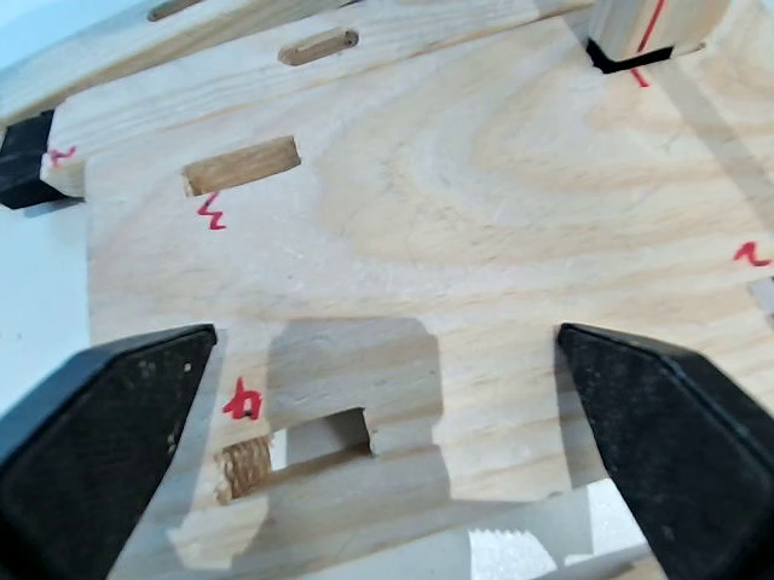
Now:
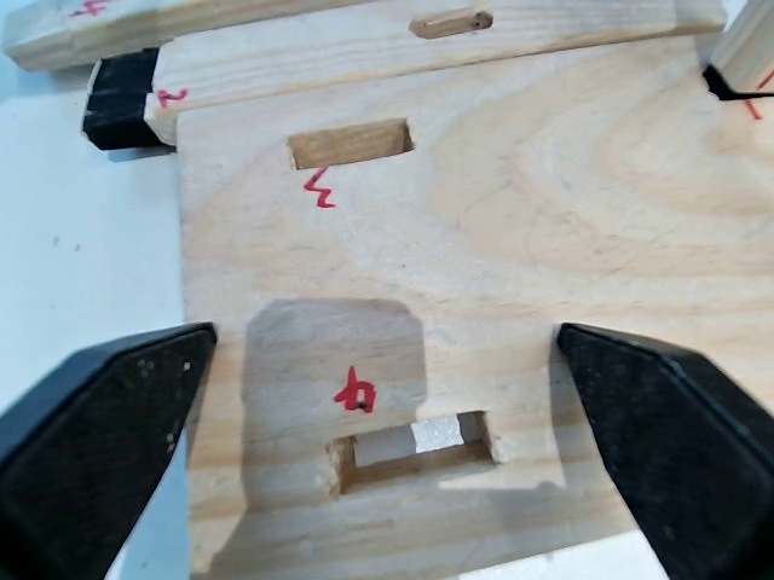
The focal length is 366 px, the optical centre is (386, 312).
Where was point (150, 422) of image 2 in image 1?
on the gripper
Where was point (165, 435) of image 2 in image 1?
on the gripper
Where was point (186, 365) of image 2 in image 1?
on the gripper
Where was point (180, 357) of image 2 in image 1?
on the gripper
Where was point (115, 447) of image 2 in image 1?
on the gripper
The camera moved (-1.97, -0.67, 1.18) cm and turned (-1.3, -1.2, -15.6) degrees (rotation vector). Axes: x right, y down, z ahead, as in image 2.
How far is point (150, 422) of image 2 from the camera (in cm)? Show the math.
Same point in image 1: it moves with the camera, so can't triangulate
Depth ≈ 7.4 cm
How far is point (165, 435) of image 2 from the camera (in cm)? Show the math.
Same point in image 1: it moves with the camera, so can't triangulate
Depth ≈ 7.8 cm
